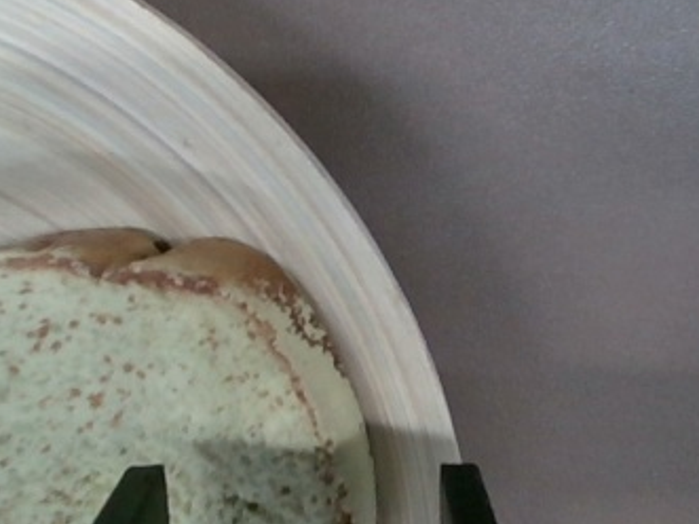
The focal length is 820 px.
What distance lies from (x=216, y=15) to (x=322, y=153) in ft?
0.135

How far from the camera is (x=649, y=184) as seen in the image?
0.196 metres

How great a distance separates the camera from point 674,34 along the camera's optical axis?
18.7 cm

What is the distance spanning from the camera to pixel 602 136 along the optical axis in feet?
0.635

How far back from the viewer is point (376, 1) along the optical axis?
18.9cm

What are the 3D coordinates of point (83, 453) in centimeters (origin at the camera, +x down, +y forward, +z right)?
(4.0, 17.7, -5.7)

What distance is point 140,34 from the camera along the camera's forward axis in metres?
0.154

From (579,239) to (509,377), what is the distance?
39 millimetres

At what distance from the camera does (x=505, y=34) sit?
0.620 feet

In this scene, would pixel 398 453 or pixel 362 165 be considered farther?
pixel 362 165

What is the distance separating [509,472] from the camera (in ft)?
0.706

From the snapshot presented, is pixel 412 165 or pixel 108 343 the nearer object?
pixel 108 343

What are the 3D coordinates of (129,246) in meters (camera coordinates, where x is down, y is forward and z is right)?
(-0.004, 0.172, -0.046)

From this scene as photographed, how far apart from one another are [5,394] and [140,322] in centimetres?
3.8

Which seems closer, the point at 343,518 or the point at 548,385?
the point at 343,518

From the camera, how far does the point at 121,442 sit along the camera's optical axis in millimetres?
174

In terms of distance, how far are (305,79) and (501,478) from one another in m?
0.114

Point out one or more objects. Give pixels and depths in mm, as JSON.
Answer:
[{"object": "bread", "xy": [32, 436], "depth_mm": 179}]
